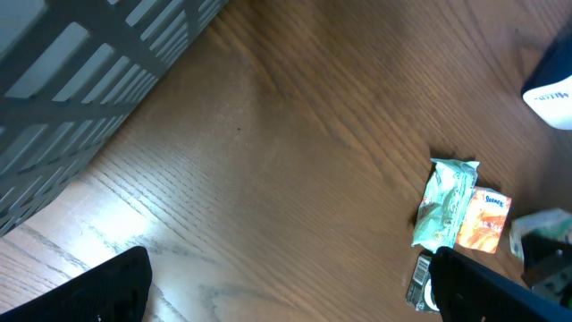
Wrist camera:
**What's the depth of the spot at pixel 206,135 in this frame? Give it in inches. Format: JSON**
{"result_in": 11}

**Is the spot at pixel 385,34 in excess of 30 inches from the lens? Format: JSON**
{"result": false}

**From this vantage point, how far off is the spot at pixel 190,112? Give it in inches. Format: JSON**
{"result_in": 11}

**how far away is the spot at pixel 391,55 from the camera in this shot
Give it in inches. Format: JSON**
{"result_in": 13}

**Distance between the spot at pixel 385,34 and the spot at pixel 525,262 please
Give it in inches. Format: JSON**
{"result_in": 13}

